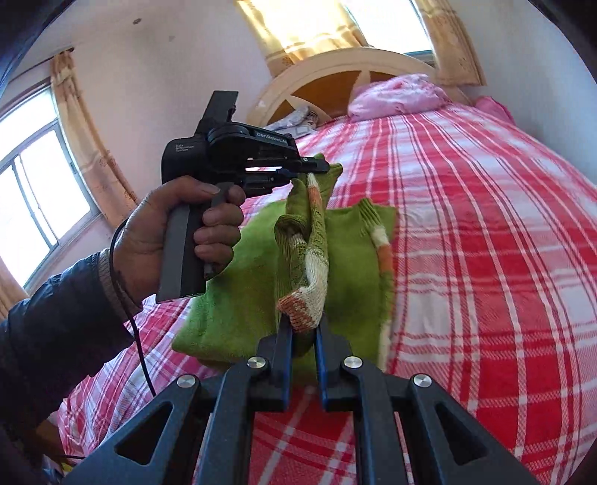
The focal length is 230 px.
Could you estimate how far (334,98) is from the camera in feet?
4.45

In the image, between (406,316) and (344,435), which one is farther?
(406,316)

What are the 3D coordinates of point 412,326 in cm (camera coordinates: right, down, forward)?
(9.3, 5.8, 16.8)

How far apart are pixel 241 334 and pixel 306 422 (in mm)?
98

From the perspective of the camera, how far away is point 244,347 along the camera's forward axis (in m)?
0.18

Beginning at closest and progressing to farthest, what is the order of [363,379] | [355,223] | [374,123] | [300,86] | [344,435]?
[363,379] < [344,435] < [355,223] < [374,123] < [300,86]

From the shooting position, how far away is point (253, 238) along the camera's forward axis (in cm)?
32.2

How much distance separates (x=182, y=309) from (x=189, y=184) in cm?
26.0

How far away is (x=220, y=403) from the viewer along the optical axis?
52mm

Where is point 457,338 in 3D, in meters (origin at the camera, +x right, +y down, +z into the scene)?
(0.122, 0.064, 0.140)

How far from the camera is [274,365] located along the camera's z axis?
7.5 centimetres

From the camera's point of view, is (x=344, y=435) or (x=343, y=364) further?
(x=344, y=435)

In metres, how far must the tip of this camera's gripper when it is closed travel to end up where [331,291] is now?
0.09

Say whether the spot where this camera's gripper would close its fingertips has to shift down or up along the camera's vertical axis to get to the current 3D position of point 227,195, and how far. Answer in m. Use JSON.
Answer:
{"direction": "up", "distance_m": 0.091}

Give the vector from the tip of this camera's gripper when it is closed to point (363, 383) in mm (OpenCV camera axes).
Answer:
(18, 3, -67)

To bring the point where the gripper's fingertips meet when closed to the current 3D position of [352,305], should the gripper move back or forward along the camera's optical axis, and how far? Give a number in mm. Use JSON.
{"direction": "forward", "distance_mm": 62}

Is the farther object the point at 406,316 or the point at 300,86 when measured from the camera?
the point at 300,86

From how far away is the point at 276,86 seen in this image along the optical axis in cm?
140.8

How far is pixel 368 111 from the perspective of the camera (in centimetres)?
101.7

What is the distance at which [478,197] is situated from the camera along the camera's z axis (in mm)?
251

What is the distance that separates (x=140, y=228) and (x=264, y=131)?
13.4 centimetres

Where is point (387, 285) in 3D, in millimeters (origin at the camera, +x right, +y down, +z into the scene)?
(76, 26, 192)

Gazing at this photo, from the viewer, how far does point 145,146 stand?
58.46 inches

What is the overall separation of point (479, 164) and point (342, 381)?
460mm

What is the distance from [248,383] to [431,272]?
0.673 ft

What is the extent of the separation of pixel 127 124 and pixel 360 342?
88.74 inches

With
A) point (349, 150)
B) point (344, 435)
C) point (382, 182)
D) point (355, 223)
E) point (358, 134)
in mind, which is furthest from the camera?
point (358, 134)
